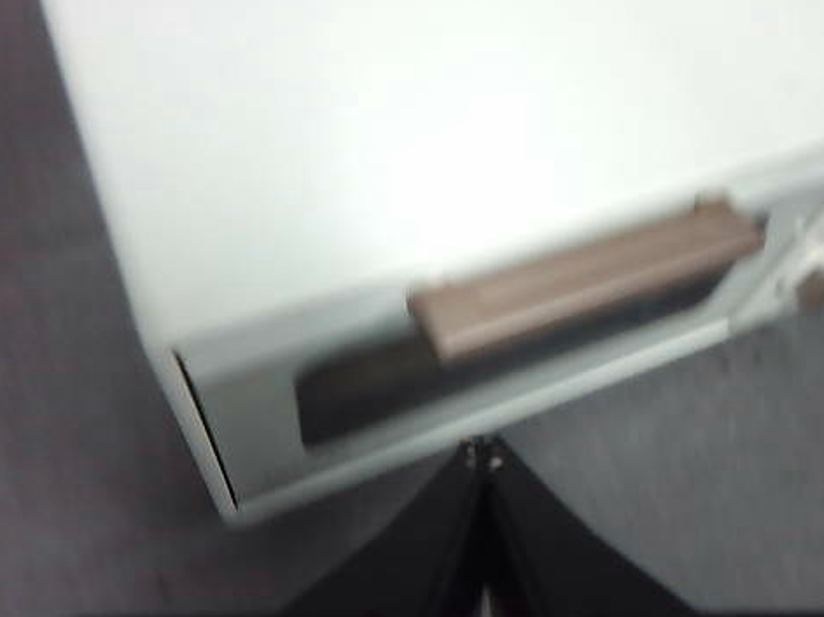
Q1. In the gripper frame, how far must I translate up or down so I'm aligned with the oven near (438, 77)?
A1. Up 46 millimeters

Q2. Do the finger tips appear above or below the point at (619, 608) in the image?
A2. Above

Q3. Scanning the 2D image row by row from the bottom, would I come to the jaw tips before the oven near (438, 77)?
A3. Yes

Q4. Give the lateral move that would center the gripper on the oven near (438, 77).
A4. Left 18 millimeters

